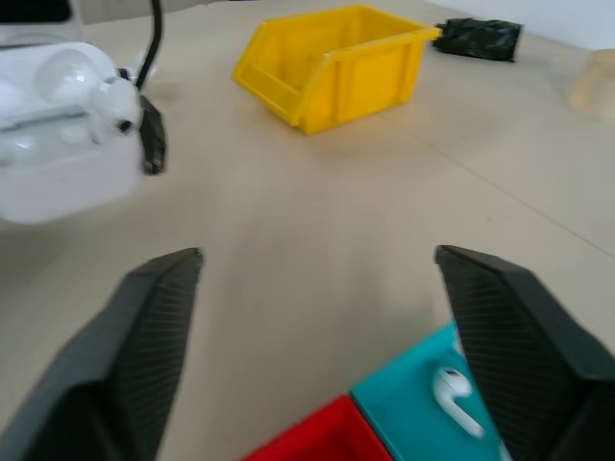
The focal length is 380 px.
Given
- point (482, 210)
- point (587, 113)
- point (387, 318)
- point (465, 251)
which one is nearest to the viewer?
point (465, 251)

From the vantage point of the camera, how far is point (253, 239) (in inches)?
10.38

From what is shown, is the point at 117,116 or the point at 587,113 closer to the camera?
the point at 117,116

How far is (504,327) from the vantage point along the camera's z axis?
0.230 feet

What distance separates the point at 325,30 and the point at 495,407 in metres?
0.43

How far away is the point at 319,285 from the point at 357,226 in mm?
62

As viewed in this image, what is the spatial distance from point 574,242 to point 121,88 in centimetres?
29.7

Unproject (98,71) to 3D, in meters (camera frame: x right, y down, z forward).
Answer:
(-0.065, -0.051, 0.120)

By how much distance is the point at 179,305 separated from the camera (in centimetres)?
8.1

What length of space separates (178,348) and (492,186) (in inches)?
11.90

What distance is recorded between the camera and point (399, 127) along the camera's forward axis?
38.0cm

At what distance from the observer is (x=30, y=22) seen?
6.29 inches

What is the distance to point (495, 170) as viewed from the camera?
0.33 m

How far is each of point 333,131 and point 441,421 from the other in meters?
0.28

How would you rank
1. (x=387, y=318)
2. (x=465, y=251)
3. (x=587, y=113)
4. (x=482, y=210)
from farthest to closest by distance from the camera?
(x=587, y=113) > (x=482, y=210) > (x=387, y=318) > (x=465, y=251)

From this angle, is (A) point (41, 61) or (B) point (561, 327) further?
(A) point (41, 61)

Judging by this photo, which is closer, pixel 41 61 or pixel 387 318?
pixel 41 61

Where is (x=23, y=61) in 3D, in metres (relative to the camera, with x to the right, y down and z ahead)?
(-0.082, -0.050, 0.110)

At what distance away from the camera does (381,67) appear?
35.6 cm

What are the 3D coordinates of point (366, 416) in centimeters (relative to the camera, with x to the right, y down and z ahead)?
(2.6, 7.5, 15.2)

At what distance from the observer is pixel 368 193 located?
304mm

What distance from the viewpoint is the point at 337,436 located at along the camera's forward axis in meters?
0.17

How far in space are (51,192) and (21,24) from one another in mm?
92
